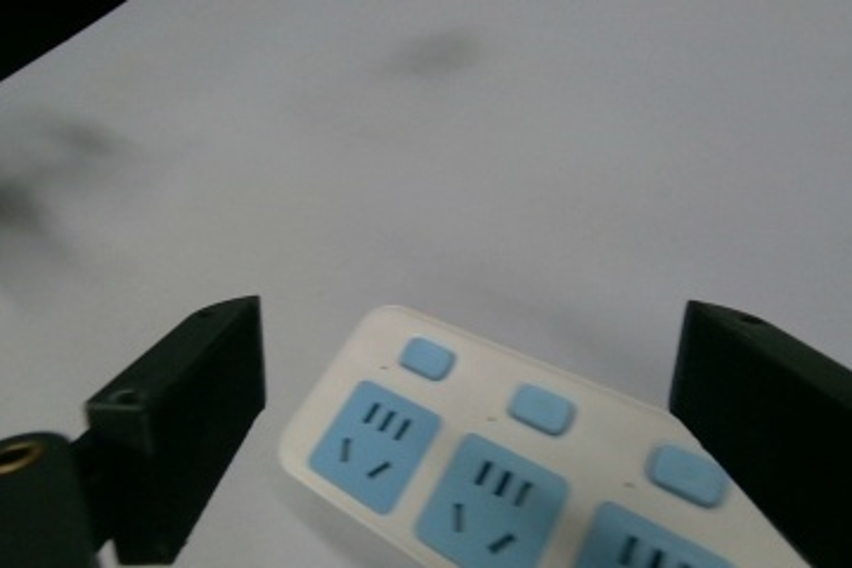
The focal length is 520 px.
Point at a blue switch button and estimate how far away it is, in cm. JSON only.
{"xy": [540, 408], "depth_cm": 15.6}
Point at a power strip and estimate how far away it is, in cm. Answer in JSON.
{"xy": [505, 467], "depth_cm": 14.9}
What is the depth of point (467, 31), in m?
0.338
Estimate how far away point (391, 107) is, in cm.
31.4
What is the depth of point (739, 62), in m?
0.255
